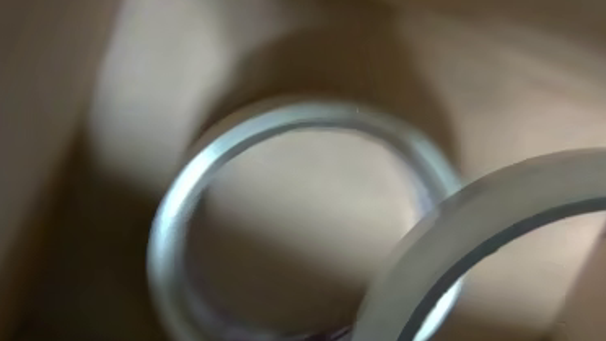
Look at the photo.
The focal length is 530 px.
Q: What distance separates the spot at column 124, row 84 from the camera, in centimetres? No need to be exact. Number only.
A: 15
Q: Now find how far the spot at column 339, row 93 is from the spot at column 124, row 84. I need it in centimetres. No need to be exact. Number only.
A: 6
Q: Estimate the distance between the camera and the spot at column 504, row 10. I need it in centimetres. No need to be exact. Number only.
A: 16
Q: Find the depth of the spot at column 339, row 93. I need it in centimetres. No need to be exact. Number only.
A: 16
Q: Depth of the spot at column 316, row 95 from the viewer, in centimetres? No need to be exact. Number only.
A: 16
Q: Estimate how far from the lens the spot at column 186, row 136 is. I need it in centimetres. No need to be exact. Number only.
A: 16
